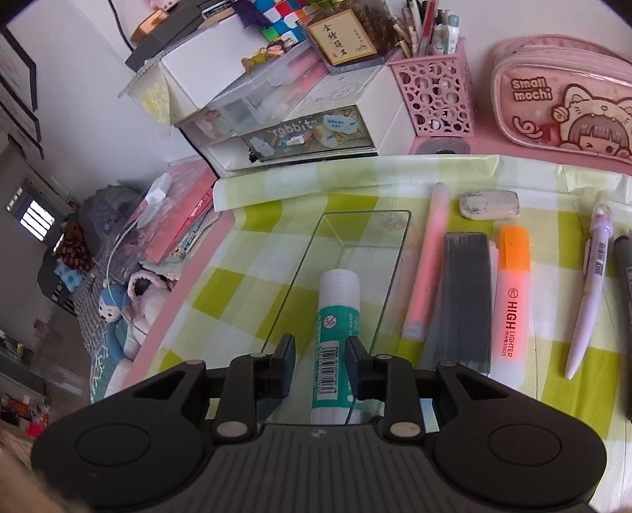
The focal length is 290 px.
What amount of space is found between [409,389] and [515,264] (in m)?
0.139

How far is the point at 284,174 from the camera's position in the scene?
0.274m

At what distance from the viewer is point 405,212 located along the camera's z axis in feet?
0.806

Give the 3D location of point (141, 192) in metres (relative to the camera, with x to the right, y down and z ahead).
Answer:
(-0.643, -0.299, 0.906)

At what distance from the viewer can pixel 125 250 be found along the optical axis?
0.491 meters

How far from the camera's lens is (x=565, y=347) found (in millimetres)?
127

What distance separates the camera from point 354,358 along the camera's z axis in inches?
4.16

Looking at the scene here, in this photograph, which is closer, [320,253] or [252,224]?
[320,253]

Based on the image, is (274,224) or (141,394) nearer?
(141,394)

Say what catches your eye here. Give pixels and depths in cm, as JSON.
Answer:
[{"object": "eraser", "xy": [490, 205], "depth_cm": 19.6}, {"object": "orange highlighter", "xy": [510, 308], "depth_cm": 14.8}, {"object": "table", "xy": [253, 253], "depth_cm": 31.3}]

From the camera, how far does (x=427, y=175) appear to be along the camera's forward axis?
0.236m

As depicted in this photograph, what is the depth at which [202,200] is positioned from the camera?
0.578 m

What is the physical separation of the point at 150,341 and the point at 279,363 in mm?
298

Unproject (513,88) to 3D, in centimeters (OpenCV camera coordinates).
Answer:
(16.5, -15.7, 17.0)

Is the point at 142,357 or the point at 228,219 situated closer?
the point at 142,357

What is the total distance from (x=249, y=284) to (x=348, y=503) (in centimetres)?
26.1

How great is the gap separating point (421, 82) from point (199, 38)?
8.83 inches

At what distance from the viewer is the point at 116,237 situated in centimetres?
54.1
